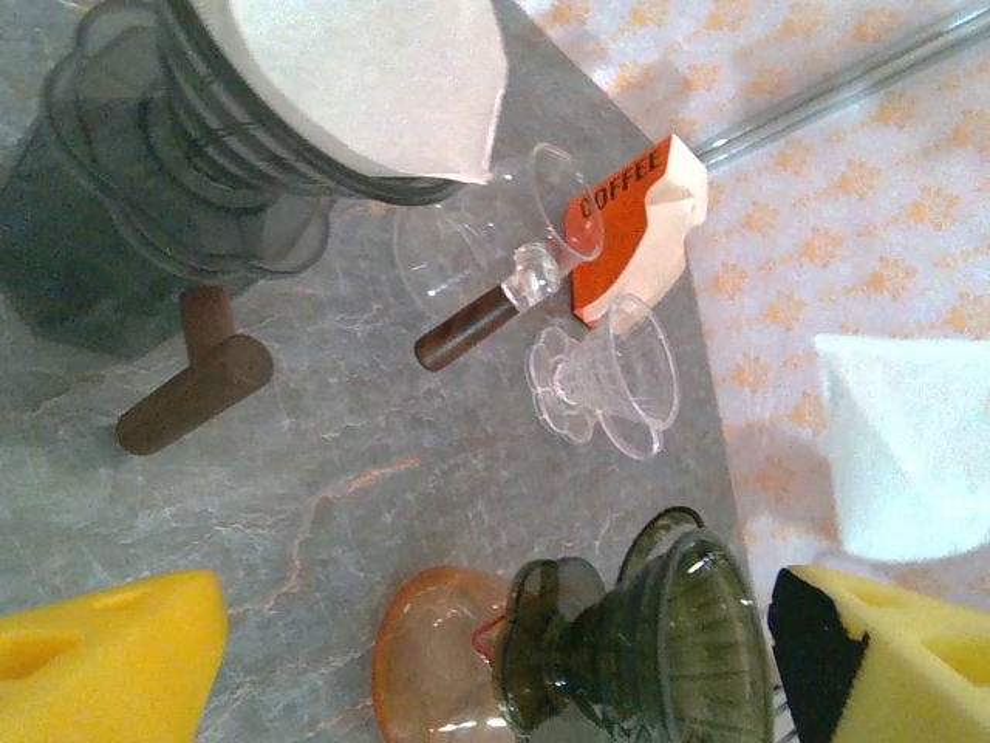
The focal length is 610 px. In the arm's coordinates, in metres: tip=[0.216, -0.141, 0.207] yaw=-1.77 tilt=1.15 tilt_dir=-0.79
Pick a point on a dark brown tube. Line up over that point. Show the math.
Dark brown tube: pixel (461, 332)
Where the gripper would land: (55, 620)
Error right in the image ≈ 0.143 m
Error up in the image ≈ 0.150 m
Image right, in the arm's axes = (cos(yaw), sin(yaw)) = (cos(-1.77), sin(-1.77)) = (-0.198, -0.980)
Image up, in the arm's axes = (-sin(yaw), cos(yaw)) = (0.980, -0.198)
Move = error right * image right + error up * image up = 0.143 * (-0.198, -0.980) + 0.150 * (0.980, -0.198) = (0.119, -0.170) m
New position = tip + move = (0.216, -0.141) + (0.119, -0.170) = (0.335, -0.311) m
Length of the move = sqrt(0.119^2 + (-0.170)^2) = 0.208 m
Lined up already (within 0.02 m)? 0.208 >= 0.02, so no
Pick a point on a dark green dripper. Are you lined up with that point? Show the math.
Dark green dripper: pixel (658, 658)
Where the gripper would land: (55, 620)
Error right in the image ≈ 0.131 m
Error up in the image ≈ -0.012 m
Image right, in the arm's axes = (cos(yaw), sin(yaw)) = (cos(-1.77), sin(-1.77)) = (-0.198, -0.980)
Image up, in the arm's axes = (-sin(yaw), cos(yaw)) = (0.980, -0.198)
Move = error right * image right + error up * image up = 0.131 * (-0.198, -0.980) + (-0.012) * (0.980, -0.198) = (-0.038, -0.126) m
New position = tip + move = (0.216, -0.141) + (-0.038, -0.126) = (0.178, -0.267) m
Length of the move = sqrt((-0.038)^2 + (-0.126)^2) = 0.132 m
Lined up (within 0.02 m)? 0.132 >= 0.02, so no
